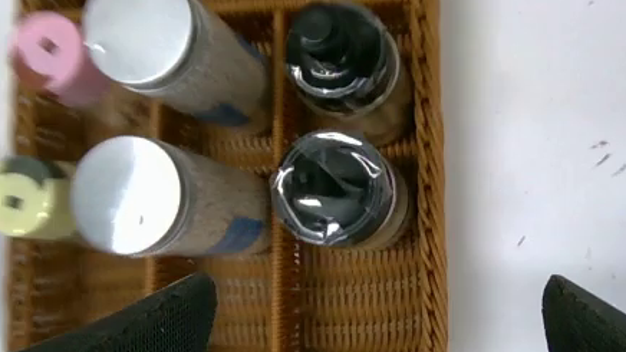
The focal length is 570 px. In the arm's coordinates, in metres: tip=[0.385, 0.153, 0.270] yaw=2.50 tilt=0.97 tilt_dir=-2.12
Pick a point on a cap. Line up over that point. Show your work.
Cap: pixel (125, 196)
Spot straight below the gripper: (435, 275)
Gap right in the image ≈ -0.138 m
Gap up in the image ≈ 0.038 m
Image right, in the arm's axes = (cos(yaw), sin(yaw)) = (cos(2.50), sin(2.50)) = (-0.801, 0.598)
Image up, in the arm's axes = (-sin(yaw), cos(yaw)) = (-0.598, -0.801)
Move = gap right · image right + gap up · image up = -0.138 · (-0.801, 0.598) + 0.038 · (-0.598, -0.801) = (0.088, -0.113) m
Goal = tip + move = (0.385, 0.153) + (0.088, -0.113) = (0.473, 0.040) m
Distance to move = √(0.088² + (-0.113)²) = 0.143 m
Already lined up (within 0.02 m)? 0.143 ≥ 0.02, so no
